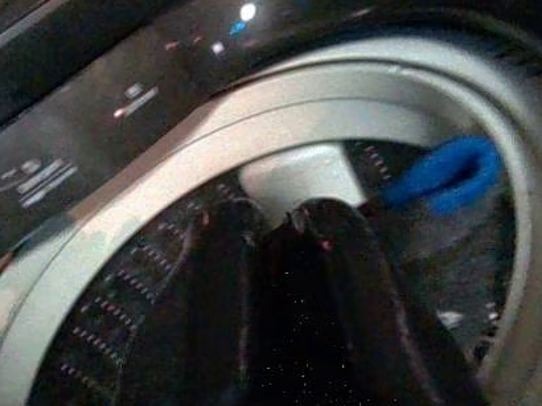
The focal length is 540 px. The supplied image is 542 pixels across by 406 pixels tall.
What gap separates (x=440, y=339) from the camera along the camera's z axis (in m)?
0.07

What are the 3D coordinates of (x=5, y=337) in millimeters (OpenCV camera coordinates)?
(-198, 101, 394)

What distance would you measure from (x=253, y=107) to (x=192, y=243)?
39.3cm

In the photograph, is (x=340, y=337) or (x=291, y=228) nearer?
(x=340, y=337)

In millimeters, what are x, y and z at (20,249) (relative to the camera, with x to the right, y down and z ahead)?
(-182, 34, 380)

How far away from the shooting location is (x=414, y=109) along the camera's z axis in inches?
16.45

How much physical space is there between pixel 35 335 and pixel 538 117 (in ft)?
1.24

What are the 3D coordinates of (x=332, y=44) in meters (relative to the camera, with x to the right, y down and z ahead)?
(0.050, -0.128, 0.426)

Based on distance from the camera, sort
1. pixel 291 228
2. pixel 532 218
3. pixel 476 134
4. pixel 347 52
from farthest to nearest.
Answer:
pixel 347 52 → pixel 476 134 → pixel 532 218 → pixel 291 228

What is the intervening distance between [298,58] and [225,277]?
1.291ft

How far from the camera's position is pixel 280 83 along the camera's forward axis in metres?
0.45

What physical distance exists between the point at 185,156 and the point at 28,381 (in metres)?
0.22

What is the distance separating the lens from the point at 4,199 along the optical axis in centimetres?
35.0

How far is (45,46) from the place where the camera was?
12.88 inches

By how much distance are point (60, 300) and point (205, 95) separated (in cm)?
20.0

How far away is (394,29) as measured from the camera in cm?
38.7

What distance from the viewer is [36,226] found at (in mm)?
370

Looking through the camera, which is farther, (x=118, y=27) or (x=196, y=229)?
(x=118, y=27)

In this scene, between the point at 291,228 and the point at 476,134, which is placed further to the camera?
the point at 476,134

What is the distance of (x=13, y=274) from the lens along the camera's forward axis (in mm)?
381

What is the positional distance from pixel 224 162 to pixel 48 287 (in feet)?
0.59

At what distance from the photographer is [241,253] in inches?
2.90

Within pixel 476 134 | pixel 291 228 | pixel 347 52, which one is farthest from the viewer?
pixel 347 52
